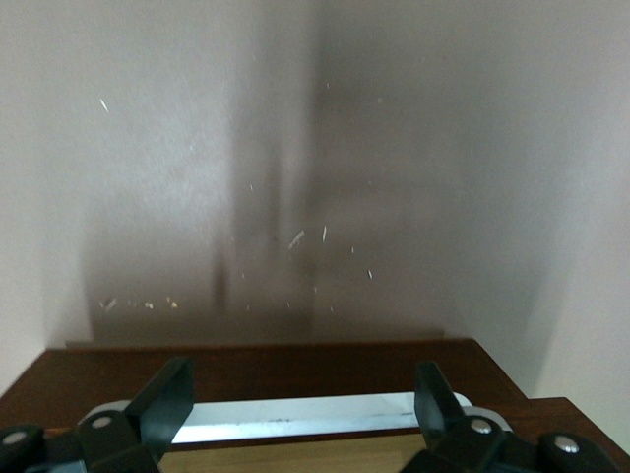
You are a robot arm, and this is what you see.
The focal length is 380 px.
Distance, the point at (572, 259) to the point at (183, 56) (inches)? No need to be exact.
13 in

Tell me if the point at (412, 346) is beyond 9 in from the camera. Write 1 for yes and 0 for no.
1

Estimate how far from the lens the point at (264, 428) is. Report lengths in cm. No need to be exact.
18 cm

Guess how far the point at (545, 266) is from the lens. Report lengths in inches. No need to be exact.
13 in

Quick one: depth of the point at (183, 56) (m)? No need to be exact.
0.23 m

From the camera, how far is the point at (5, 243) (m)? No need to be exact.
0.26 m

